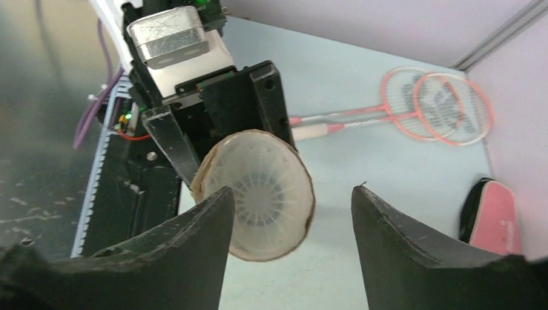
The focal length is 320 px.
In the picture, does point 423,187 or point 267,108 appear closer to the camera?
point 267,108

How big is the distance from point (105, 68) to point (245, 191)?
20.78 inches

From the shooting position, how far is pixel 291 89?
67.4 centimetres

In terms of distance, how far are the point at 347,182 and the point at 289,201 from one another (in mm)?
476

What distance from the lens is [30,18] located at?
58.2 cm

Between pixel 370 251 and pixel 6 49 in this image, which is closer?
pixel 370 251

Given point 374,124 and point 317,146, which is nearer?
point 317,146

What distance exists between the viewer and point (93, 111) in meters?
0.439

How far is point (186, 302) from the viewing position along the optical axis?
3.37 inches

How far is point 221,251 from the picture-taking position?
123 millimetres

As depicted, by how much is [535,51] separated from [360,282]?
0.655m

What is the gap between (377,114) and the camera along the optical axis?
2.316ft

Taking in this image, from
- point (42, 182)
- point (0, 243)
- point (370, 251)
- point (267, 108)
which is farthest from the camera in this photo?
point (42, 182)

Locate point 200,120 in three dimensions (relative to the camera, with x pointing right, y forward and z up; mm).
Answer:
(-60, 269, 29)

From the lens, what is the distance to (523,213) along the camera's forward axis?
68.2 cm

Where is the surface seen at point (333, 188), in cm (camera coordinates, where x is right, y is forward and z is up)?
(11.6, 61.6, -6.5)

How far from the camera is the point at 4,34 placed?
1.830 feet

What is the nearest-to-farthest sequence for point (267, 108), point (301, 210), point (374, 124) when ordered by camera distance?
1. point (301, 210)
2. point (267, 108)
3. point (374, 124)

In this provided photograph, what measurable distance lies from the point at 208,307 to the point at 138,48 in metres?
0.155

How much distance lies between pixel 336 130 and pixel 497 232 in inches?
16.20

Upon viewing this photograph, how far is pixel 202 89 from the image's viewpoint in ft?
0.778

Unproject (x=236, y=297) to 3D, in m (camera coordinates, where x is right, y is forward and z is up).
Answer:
(-0.057, 0.500, -0.221)

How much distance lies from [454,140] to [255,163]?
2.350ft
